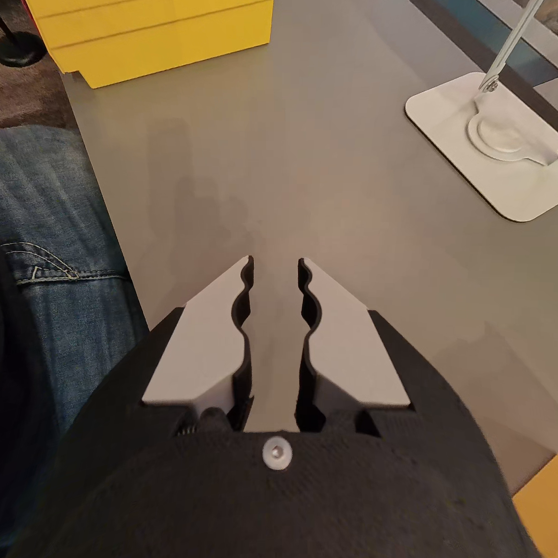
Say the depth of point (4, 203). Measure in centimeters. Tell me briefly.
25.6 cm, roughly.
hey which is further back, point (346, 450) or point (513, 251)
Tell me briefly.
point (513, 251)
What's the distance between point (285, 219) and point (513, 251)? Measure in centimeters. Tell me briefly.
Straight line: 26.3 cm.
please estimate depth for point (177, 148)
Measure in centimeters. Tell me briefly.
Depth: 30.8 cm.
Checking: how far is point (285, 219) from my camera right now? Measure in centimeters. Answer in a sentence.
I'd estimate 28.4 cm.
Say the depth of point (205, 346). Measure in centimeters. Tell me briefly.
7.7 cm.
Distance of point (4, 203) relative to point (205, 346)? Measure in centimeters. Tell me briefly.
Best guess: 33.4 cm.
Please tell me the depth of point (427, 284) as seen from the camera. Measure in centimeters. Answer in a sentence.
I'd say 26.6 cm.
